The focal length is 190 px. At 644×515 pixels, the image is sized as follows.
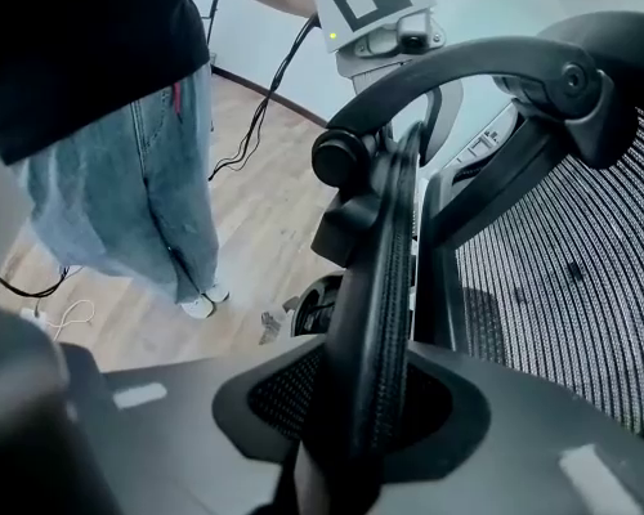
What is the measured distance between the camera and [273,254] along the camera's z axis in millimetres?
1148

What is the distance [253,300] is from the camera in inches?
39.13

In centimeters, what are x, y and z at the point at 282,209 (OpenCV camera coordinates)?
(-27.2, -32.6, 131.0)

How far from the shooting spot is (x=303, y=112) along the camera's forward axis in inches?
78.36

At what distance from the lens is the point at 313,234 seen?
4.275 ft

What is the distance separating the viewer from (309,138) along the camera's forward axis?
1805mm

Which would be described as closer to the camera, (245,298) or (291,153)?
(245,298)

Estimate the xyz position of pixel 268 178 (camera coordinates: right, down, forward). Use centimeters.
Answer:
(-41.1, -58.2, 138.9)

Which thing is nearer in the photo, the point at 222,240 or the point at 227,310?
the point at 227,310

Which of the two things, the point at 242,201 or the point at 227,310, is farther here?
the point at 242,201

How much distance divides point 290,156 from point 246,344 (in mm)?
1457

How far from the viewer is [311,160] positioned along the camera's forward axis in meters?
1.65

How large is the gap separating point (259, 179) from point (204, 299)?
35.70 inches

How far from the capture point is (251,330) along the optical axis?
0.93 metres

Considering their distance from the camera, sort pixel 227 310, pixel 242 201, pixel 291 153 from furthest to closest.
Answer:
pixel 291 153 > pixel 242 201 > pixel 227 310

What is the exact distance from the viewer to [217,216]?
3.692ft

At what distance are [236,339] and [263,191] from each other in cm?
95.2

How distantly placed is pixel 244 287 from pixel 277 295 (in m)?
0.18

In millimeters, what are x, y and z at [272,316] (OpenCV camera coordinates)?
(-258, 300, 993)

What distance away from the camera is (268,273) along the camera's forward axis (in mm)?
1088

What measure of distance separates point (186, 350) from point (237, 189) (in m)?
0.99

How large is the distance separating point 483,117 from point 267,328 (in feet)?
7.94

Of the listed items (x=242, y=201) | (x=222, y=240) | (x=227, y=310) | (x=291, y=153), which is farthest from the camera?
(x=291, y=153)
